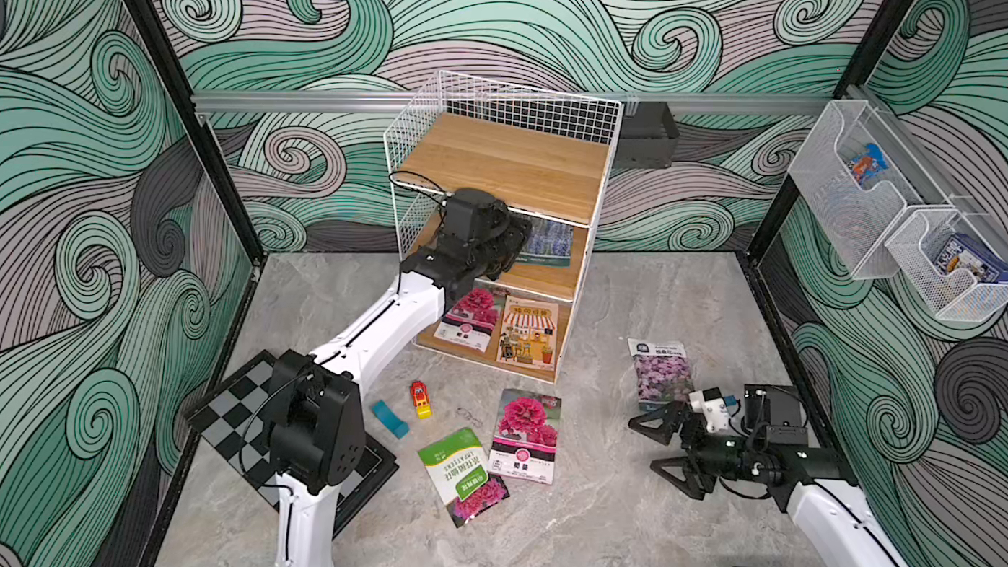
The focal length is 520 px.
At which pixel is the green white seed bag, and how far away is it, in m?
(457, 464), 0.905 m
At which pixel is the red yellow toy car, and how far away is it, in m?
(419, 391), 0.977 m
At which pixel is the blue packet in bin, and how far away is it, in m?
(955, 252), 0.688 m
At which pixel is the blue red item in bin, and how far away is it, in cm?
(869, 162), 84.6 cm
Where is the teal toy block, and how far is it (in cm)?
(379, 407), 96.8 cm
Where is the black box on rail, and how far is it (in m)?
(650, 135), 0.973 m
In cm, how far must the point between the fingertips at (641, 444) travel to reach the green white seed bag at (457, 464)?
31.1
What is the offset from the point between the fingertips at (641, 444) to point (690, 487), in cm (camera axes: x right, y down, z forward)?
5.1, 4.5, -5.8
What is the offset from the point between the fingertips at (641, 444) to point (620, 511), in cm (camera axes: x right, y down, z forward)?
-1.7, 12.7, 5.6
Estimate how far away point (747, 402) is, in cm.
68.1
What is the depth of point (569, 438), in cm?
94.0
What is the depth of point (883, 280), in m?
0.889
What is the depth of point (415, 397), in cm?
97.1
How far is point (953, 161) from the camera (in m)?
0.755
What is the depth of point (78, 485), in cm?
72.9
